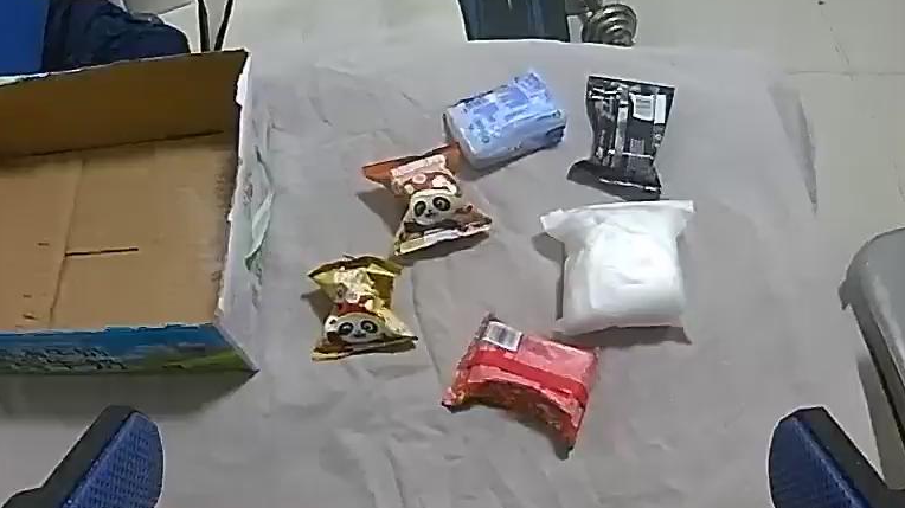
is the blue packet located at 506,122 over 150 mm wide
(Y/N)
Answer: N
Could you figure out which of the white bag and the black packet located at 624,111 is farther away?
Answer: The black packet
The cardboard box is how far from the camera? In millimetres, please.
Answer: ~619 mm
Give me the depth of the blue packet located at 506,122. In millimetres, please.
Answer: ~631 mm
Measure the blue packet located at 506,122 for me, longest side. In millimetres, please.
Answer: ~97 mm
